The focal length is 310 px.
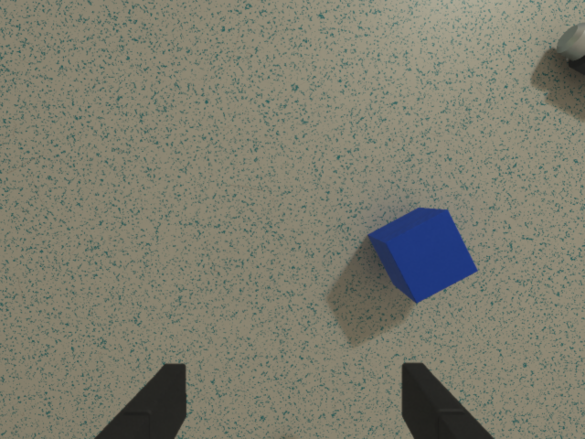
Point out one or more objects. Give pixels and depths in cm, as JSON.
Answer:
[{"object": "block", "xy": [422, 252], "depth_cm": 15.6}]

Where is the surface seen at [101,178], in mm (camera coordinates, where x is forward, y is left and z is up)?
(185, 113, 24)

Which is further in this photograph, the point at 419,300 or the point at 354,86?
the point at 354,86

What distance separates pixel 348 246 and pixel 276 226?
45 millimetres

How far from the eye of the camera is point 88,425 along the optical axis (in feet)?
0.641

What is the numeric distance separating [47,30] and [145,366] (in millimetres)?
204

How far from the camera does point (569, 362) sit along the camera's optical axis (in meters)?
0.199

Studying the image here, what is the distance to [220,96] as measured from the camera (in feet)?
0.600

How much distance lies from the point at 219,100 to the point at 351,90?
0.253ft

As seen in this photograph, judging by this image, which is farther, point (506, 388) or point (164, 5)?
point (506, 388)

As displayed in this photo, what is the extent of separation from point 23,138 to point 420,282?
9.25 inches

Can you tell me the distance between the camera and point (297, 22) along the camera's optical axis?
18.1 centimetres

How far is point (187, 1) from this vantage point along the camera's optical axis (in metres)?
0.179

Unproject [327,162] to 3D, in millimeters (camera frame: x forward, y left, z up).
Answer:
(187, -21, 34)

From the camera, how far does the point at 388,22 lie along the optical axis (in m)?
0.182

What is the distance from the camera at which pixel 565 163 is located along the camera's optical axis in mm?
190

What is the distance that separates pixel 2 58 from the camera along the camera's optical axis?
179 mm
